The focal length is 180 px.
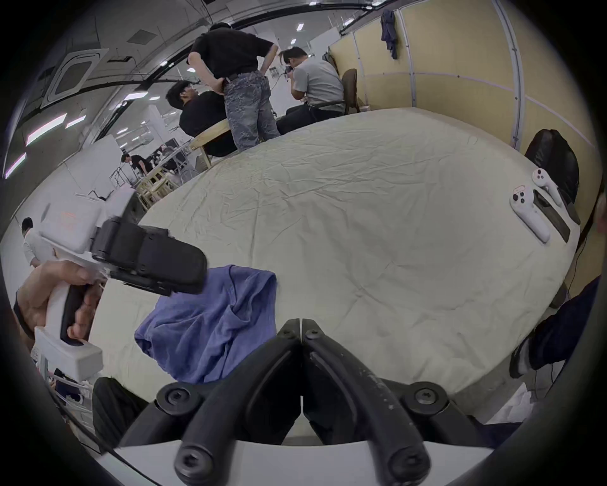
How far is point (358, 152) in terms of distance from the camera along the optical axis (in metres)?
0.470

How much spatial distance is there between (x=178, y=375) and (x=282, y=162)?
25.00 inches

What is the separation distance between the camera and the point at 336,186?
38.4 centimetres

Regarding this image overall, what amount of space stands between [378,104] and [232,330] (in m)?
2.433

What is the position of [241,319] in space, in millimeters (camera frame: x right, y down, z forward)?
(-88, 106, 227)

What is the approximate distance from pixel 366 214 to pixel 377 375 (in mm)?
249

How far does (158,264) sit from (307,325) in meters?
0.128

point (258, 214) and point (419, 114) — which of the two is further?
point (419, 114)

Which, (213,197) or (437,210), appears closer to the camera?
(437,210)

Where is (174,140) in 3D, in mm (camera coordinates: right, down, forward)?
(-4828, -3836, 4805)

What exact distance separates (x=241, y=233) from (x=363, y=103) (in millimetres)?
2221

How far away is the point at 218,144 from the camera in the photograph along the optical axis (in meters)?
1.167

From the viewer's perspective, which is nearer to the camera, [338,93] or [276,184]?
[276,184]

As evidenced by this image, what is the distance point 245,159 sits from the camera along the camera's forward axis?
2.528 feet

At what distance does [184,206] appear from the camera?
2.170ft

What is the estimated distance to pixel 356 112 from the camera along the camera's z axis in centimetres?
119.6

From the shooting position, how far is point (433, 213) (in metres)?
0.255

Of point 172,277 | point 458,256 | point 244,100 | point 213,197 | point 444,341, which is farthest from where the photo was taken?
point 244,100

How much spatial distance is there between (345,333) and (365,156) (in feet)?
1.459

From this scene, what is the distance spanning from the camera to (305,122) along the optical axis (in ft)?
4.022

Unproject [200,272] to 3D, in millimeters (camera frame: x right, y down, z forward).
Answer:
(-90, 25, 139)

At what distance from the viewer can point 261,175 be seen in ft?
1.845

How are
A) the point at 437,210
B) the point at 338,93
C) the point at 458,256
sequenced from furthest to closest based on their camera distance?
the point at 338,93, the point at 437,210, the point at 458,256
